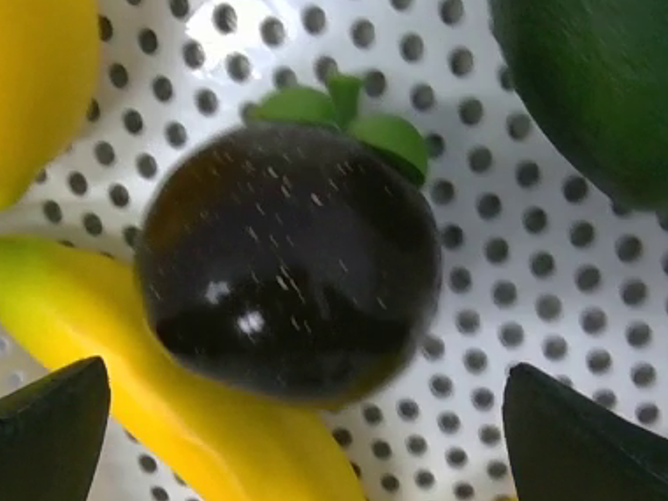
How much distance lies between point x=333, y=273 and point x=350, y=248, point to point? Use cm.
0.6 centimeters.

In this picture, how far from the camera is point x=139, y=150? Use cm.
18.6 centimeters.

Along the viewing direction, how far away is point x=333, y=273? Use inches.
5.0 inches.

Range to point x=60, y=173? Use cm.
19.1 centimeters.

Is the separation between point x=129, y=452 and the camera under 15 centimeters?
No.

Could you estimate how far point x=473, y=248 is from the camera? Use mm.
180 millimeters.

